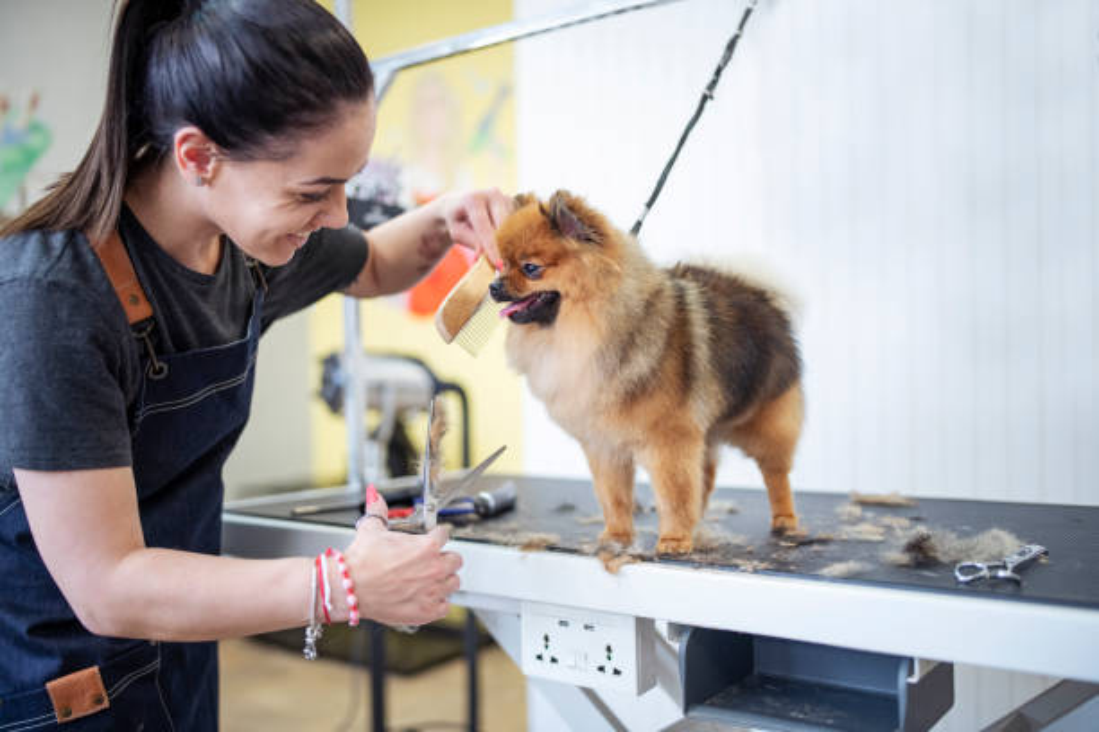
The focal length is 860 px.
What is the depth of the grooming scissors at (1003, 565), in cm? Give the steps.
Edges: (955, 578), (1048, 553)
Real size across the line of sight ~ 9.4 cm
Size in pixels = sqrt((1048 - 955)**2 + (578 - 553)**2) = 96 px
Depth = focal length * real size / size in pixels = 860 * 9.4 / 96 = 84.2 cm
